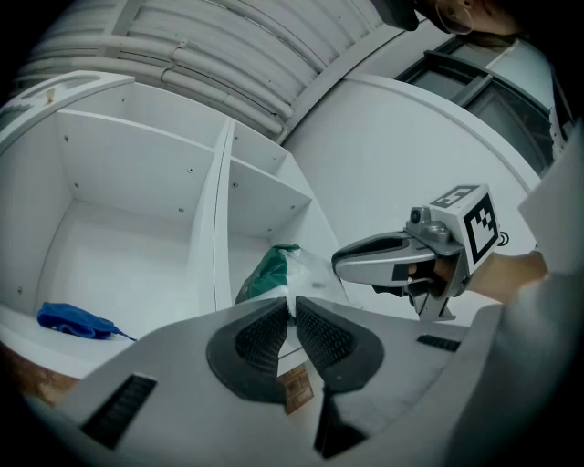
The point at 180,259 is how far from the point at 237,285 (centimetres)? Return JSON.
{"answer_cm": 16.1}
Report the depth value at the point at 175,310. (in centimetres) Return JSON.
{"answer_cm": 21.5}
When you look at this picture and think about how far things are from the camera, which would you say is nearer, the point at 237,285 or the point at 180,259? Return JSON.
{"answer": "point at 180,259"}
